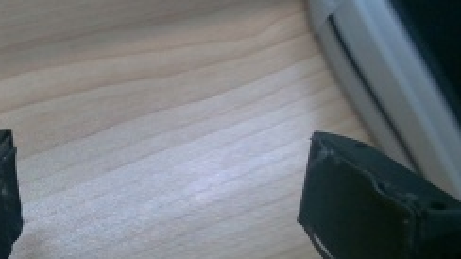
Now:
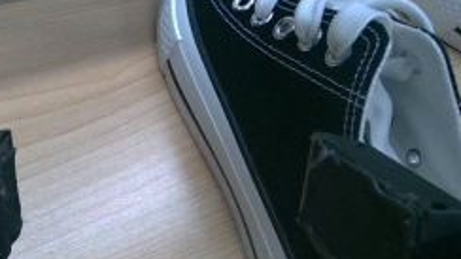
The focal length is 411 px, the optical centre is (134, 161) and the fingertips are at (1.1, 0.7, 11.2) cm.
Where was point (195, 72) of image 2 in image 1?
[381, 27]
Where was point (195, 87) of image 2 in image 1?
[378, 47]
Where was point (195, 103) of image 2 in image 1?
[372, 70]
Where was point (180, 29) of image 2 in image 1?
out of view
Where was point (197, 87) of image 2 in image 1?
[382, 47]
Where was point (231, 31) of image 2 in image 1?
out of view
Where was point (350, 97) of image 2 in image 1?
out of view
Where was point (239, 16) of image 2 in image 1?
out of view
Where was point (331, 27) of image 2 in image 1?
out of view
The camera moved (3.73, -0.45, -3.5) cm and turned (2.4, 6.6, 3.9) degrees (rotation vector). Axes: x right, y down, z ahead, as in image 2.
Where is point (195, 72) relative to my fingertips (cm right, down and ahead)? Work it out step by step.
Match in image 1: (381, 27)
Lens distortion: small
Without the rotation = (381, 27) rotated by (-2.4, -6.6, -3.9) degrees = (310, 39)
Parallax in x = 310 - 195 = 115 px
Pixels from centre = 310 - 134 = 176 px
Depth = (focal length * move right - pixels from centre * move ahead) / parallax = (411 * 3.73 - 176 * (-3.5)) / 115 = (1533.03 - (-616)) / 115 = 2149.03 / 115 = 18.7 cm
Right of the camera = (x - centre x) * depth / focal length = (195 - 134) * 18.7 / 411 = 2.8 cm
Down from the camera = (y - centre y) * depth / focal length = (72 - 161) * 18.7 / 411 = -4.0 cm
From the fingertips = (right, down, depth) - fingertips = (2.8, -4.0, 18.7) - (1.1, 0.7, 11.2) = (1.7, -4.7, 7.5) cm
Would closing now pinch that exact spot? no
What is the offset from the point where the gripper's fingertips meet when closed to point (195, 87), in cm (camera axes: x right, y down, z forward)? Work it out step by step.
Match in image 1: (378, 47)
Lens distortion: small
Without the rotation = (378, 47) rotated by (-2.4, -6.6, -3.9) degrees = (309, 58)
Parallax in x = 309 - 195 = 114 px
Pixels from centre = 309 - 134 = 175 px
Depth = (focal length * move right - pixels from centre * move ahead) / parallax = (411 * 3.73 - 175 * (-3.5)) / 114 = (1533.03 - (-612.5)) / 114 = 2145.53 / 114 = 18.8 cm
Right of the camera = (x - centre x) * depth / focal length = (195 - 134) * 18.8 / 411 = 2.8 cm
Down from the camera = (y - centre y) * depth / focal length = (87 - 161) * 18.8 / 411 = -3.4 cm
From the fingertips = (right, down, depth) - fingertips = (2.8, -3.4, 18.8) - (1.1, 0.7, 11.2) = (1.7, -4.1, 7.6) cm
Would closing now pinch that exact spot? no
